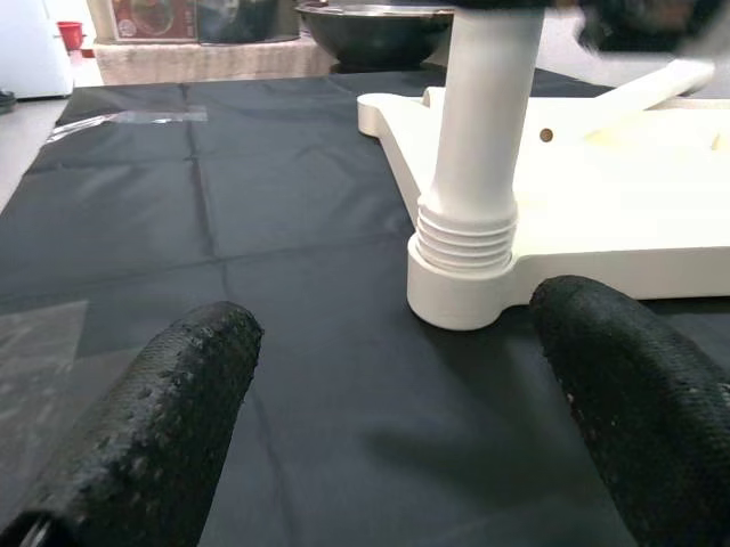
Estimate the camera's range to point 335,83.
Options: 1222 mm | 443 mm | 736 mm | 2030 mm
736 mm
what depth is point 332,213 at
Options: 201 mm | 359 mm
359 mm
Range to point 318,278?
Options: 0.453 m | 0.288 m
0.288 m
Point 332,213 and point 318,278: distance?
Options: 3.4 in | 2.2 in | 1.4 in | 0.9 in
3.4 in
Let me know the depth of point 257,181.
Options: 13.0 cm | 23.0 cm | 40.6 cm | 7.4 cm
40.6 cm
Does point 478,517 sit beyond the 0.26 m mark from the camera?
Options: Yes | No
No
